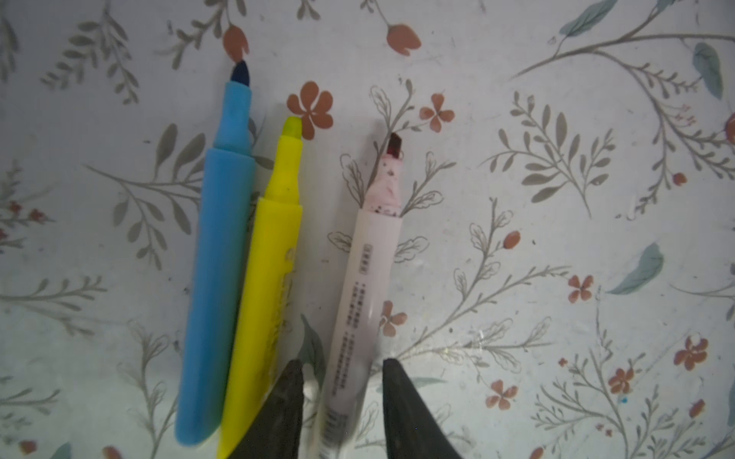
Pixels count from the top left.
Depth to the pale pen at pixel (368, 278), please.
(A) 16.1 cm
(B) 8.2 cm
(B)
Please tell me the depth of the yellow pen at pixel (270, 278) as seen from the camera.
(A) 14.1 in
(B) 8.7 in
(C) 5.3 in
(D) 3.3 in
(D)
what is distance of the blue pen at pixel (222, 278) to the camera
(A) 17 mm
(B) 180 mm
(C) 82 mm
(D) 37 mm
(C)
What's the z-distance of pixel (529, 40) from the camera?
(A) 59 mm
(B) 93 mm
(B)
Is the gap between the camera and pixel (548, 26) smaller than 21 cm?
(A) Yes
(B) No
(A)
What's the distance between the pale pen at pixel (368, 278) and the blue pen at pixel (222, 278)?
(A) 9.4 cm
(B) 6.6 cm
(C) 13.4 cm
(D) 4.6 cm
(D)
